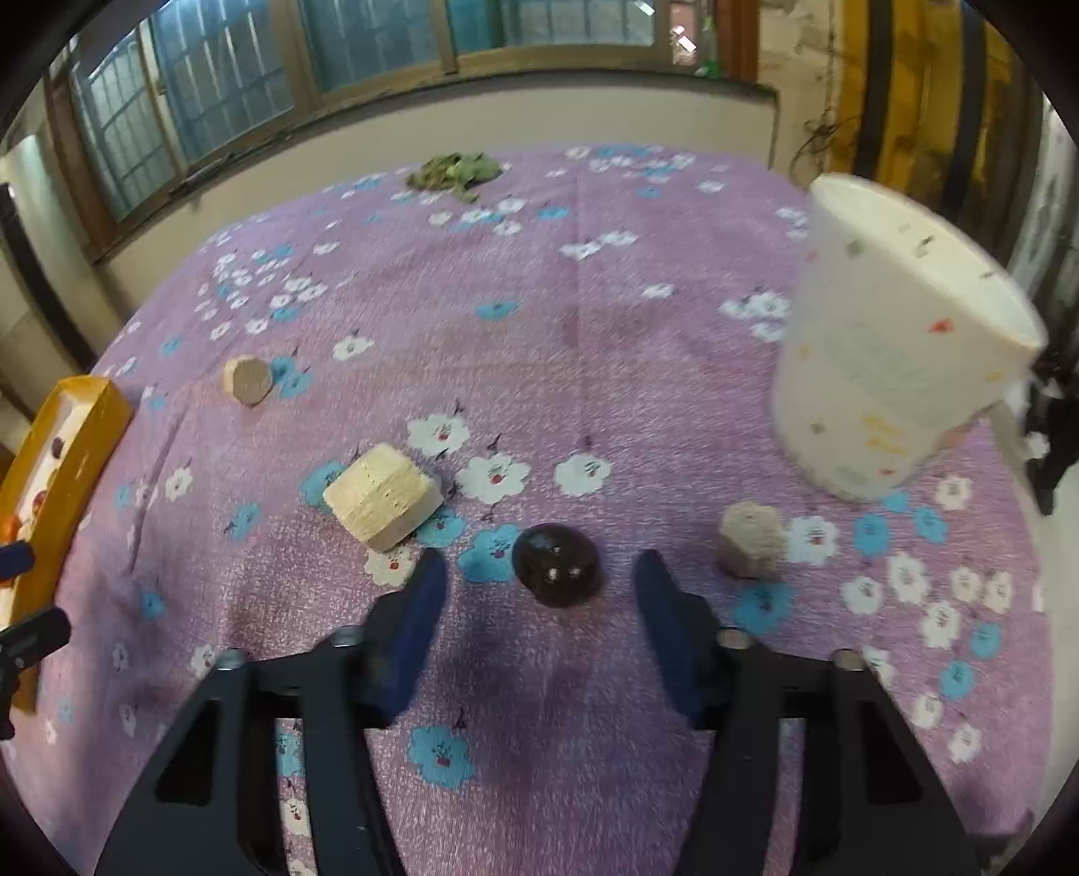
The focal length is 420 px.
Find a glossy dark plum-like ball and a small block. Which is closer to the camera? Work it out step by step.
Glossy dark plum-like ball: at (556, 560), depth ≈ 11.8 cm
Small block: at (245, 378), depth ≈ 19.3 cm
Comparison: 11.8 < 19.3
Answer: glossy dark plum-like ball
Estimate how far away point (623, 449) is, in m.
0.160
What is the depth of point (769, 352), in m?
0.185
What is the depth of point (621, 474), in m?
0.154
